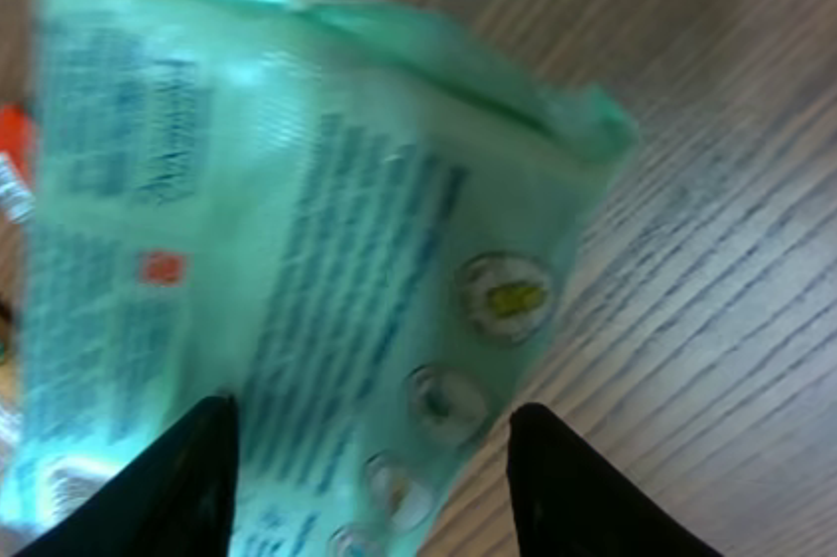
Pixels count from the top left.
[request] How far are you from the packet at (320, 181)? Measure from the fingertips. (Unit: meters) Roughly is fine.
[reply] 0.04 m.
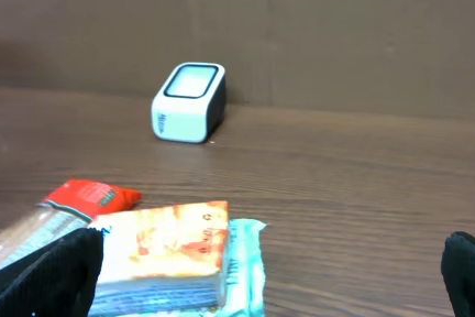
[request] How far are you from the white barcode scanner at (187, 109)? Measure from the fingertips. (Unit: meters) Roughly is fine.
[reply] 0.44 m.
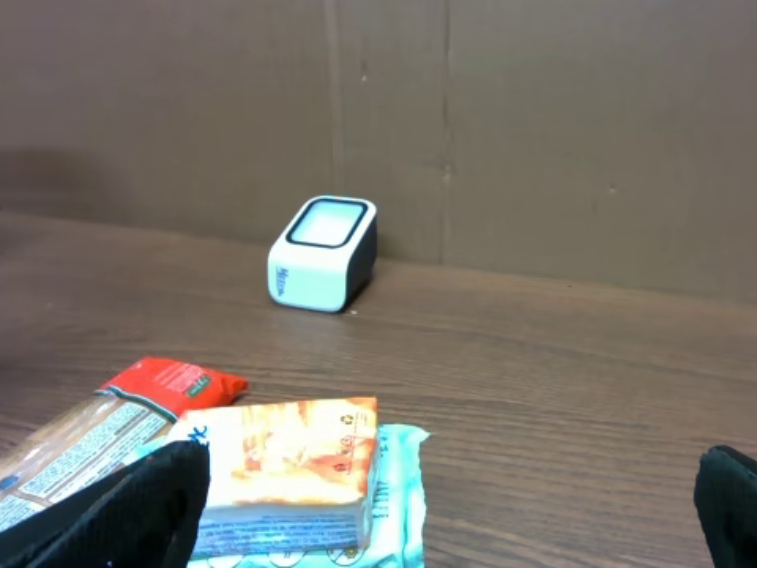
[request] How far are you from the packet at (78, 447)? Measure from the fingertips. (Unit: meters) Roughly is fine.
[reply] 0.32 m.
